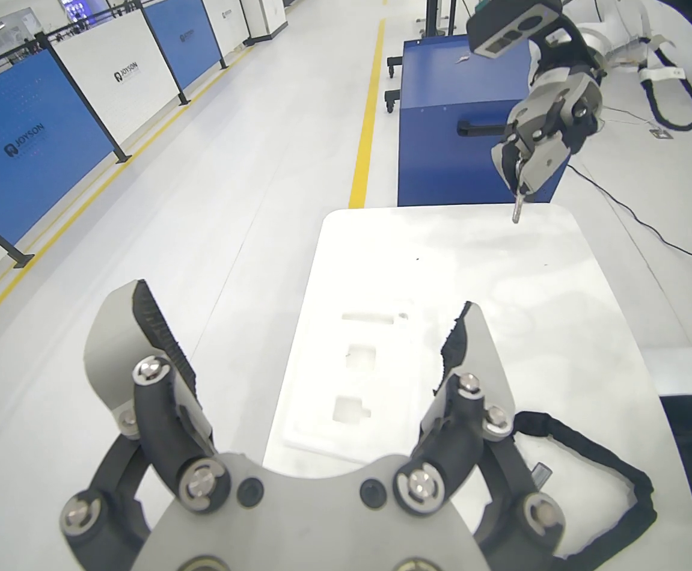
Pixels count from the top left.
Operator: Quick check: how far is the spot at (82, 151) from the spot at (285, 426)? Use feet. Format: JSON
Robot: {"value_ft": 10.8}
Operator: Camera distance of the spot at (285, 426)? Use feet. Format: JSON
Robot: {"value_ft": 1.4}
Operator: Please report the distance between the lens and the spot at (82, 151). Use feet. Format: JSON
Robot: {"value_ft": 7.5}
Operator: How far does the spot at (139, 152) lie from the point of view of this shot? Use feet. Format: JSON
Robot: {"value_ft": 9.0}
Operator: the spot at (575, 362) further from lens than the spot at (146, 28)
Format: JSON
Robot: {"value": false}
